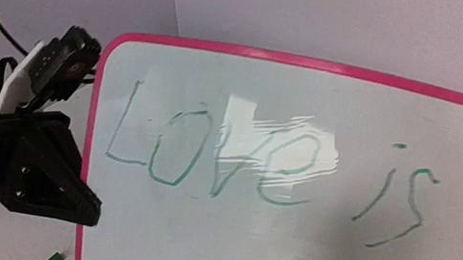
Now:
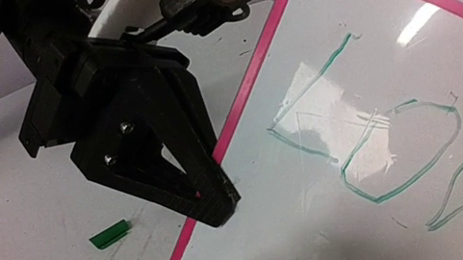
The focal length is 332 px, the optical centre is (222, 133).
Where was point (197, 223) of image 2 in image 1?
[83, 227]
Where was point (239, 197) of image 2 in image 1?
[100, 202]
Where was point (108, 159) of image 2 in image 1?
[18, 193]
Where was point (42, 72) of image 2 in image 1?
out of view
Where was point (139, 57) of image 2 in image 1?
[26, 122]
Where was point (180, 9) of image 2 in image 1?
[41, 87]
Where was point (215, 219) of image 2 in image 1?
[90, 220]
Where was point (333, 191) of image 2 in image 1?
[148, 184]
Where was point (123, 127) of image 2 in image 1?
[22, 170]
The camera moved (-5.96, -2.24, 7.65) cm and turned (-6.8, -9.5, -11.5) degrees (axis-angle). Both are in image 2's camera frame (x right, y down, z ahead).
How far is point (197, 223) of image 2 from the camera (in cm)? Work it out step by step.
In image 1: (83, 227)
Lens distortion: too large to triangulate
Estimated depth ≈ 16.4 cm
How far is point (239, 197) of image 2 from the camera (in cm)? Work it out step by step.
In image 1: (100, 202)
Lens distortion: too large to triangulate
Estimated depth ≈ 15.0 cm
